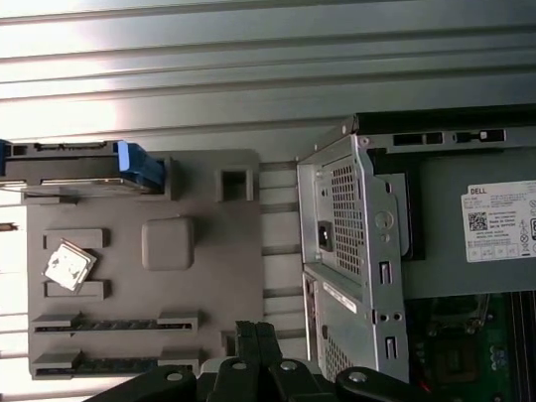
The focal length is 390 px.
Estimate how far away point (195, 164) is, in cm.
37.0
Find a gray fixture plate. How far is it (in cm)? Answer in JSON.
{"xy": [222, 284], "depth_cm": 36.6}
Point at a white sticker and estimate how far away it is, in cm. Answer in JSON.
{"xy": [502, 213], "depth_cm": 21.6}
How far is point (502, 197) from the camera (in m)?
0.217
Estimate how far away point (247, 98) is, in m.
0.379
